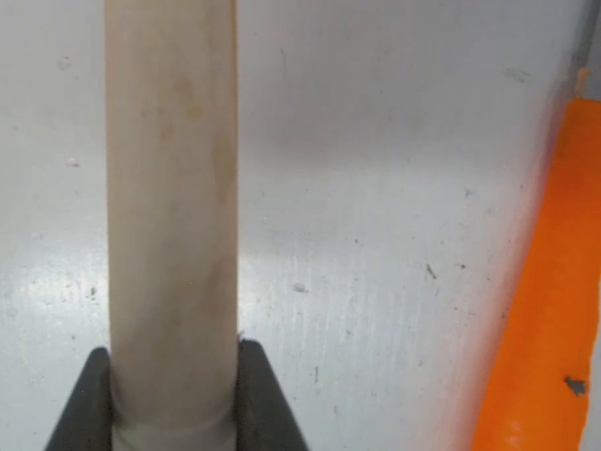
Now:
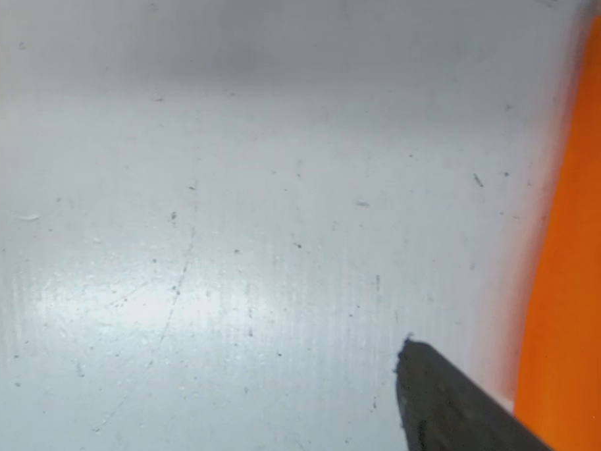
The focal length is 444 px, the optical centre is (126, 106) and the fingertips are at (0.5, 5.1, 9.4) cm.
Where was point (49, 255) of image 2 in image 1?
out of view
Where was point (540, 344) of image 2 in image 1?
out of view
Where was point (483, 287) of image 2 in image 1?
[432, 385]
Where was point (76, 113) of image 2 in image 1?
out of view
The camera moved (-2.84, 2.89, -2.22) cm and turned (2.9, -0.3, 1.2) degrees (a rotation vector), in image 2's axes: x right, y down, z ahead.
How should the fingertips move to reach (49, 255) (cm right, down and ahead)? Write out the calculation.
Match in image 1: out of view, so can't triangulate
Estimated depth: about 18.5 cm
Right of the camera: about -3.2 cm
Down from the camera: about 5.8 cm
From the fingertips = (right, down, depth) - fingertips = (-3.2, 5.8, 18.5) - (0.5, 5.1, 9.4) = (-3.7, 0.7, 9.1) cm
Between the fingers? no
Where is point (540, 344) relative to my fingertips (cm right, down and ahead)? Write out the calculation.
Match in image 1: out of view, so can't triangulate
Estimated depth: about 14.9 cm
Right of the camera: about 14.0 cm
Down from the camera: about 7.5 cm
From the fingertips = (right, down, depth) - fingertips = (14.0, 7.5, 14.9) - (0.5, 5.1, 9.4) = (13.5, 2.4, 5.5) cm
Between the fingers? no
